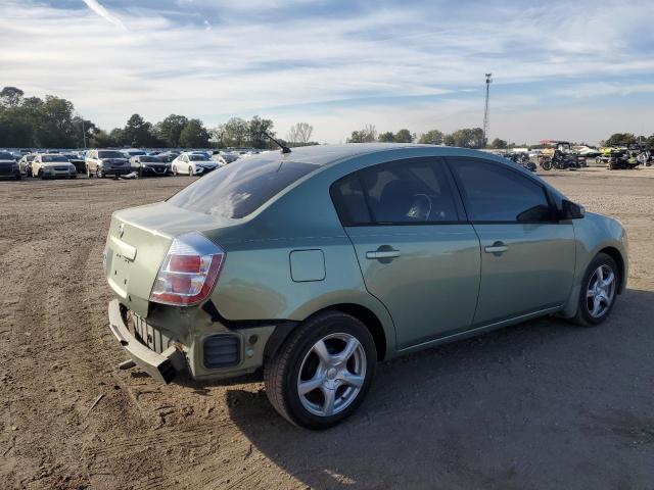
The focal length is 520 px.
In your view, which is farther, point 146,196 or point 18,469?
point 146,196

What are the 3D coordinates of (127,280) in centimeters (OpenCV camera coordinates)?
(-122, 22, 319)

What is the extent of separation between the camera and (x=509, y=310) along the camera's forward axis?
13.4 feet

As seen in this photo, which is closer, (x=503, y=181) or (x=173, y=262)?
(x=173, y=262)

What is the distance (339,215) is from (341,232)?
0.38ft

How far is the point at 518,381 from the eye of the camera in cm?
380

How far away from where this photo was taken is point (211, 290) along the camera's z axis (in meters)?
2.75

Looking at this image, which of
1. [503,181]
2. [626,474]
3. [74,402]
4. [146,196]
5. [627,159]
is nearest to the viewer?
[626,474]

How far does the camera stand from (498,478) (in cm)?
272

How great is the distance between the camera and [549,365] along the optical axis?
406 centimetres

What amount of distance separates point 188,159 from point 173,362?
36442 millimetres

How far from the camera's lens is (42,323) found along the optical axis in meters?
4.98

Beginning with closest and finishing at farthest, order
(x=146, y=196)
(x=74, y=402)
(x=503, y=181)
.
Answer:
(x=74, y=402) < (x=503, y=181) < (x=146, y=196)

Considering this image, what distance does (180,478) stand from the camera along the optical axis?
2.74 metres

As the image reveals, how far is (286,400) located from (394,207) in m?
1.43

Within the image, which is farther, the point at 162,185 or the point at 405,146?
the point at 162,185

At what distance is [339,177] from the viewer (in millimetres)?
3324

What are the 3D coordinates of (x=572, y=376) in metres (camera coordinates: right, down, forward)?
(1.83, 0.98, 3.89)

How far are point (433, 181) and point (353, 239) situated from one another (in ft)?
3.13

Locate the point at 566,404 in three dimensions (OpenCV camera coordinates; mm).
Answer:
(1586, 1058, 3457)

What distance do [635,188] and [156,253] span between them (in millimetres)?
23328

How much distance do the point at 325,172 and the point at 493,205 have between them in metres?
1.48

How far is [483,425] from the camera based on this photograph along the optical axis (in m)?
3.22
